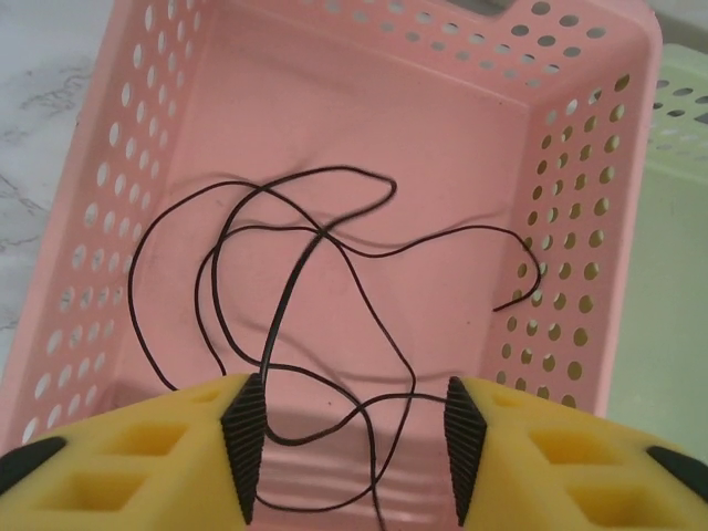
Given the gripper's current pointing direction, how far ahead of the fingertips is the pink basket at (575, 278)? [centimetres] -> 10.3
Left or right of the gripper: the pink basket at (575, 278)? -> right
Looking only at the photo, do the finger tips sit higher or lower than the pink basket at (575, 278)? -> lower
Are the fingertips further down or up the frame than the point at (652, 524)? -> up
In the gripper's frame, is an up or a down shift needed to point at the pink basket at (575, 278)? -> down
